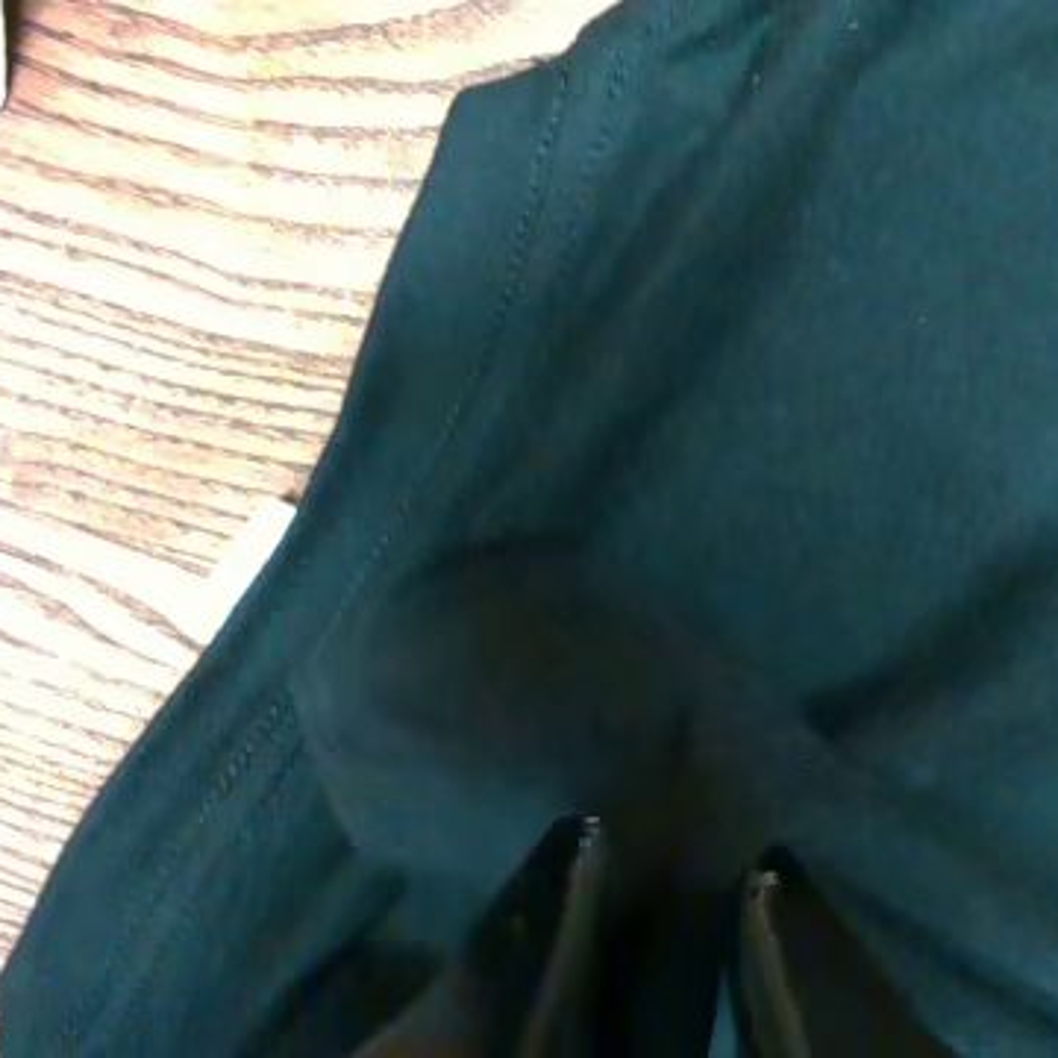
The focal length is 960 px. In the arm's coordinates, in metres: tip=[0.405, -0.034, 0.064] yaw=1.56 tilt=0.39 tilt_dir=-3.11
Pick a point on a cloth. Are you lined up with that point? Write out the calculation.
Cloth: at (1012, 336)
Going straight down, the gripper lands at: (675, 713)
Gap right in the picture ≈ 0.054 m
Gap up in the picture ≈ 0.063 m
Picture right, in the arm's axes = (cos(yaw), sin(yaw)) = (cos(1.56), sin(1.56)) = (0.011, 1.000)
Picture up, in the arm's axes = (-sin(yaw), cos(yaw)) = (-1.000, 0.011)
Move = gap right × picture right + gap up × picture up = 0.054 × (0.011, 1.000) + 0.063 × (-1.000, 0.011) = (-0.062, 0.055) m
New position = tip + move = (0.405, -0.034) + (-0.062, 0.055) = (0.343, 0.021) m
Distance to move = √((-0.062)² + 0.055²) = 0.083 m
Lined up (within 0.02 m)? 0.083 ≥ 0.02, so no
